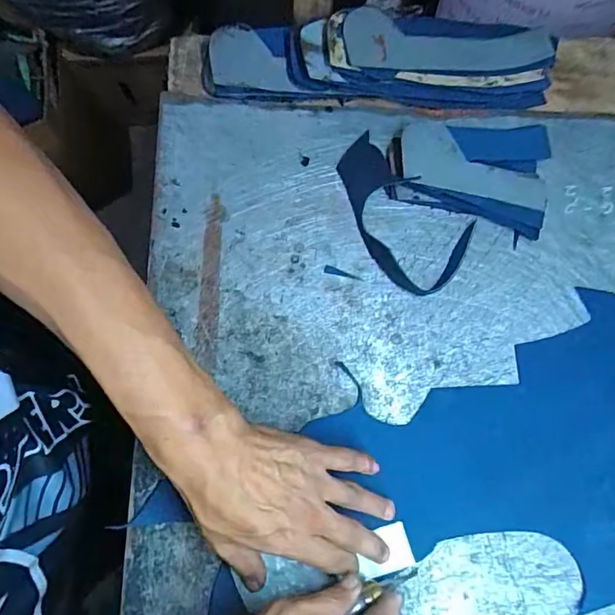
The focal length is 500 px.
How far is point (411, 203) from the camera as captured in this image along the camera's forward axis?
453 millimetres

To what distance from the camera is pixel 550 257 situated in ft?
1.47

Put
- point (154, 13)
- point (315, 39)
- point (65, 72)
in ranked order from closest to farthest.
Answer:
point (315, 39) → point (154, 13) → point (65, 72)

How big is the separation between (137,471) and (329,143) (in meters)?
0.33

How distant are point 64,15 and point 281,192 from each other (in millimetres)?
991

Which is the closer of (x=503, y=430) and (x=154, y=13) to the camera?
(x=503, y=430)

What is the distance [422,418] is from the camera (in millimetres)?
412

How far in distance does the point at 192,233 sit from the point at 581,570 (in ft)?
1.37

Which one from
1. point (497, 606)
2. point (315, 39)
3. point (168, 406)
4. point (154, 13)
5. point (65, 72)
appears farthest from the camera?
point (65, 72)

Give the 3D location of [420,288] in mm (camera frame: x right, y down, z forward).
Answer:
(100, -17, 438)

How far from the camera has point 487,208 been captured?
0.45 meters

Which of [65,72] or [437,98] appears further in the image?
[65,72]

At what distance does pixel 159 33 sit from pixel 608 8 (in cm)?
97.3

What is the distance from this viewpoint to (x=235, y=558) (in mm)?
339

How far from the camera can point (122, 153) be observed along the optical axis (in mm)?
1503

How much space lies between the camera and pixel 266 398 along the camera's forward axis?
0.41 metres

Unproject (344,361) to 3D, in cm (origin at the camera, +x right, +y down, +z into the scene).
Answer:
(3.1, 4.6, 42.1)

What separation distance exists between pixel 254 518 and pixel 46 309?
0.17m

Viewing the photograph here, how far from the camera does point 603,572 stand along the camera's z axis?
0.38 meters

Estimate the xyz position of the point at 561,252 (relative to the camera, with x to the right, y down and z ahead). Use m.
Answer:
(0.230, -0.050, 0.450)

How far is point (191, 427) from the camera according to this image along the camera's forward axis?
292 millimetres

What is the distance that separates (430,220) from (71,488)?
414 mm

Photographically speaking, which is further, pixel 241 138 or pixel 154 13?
pixel 154 13
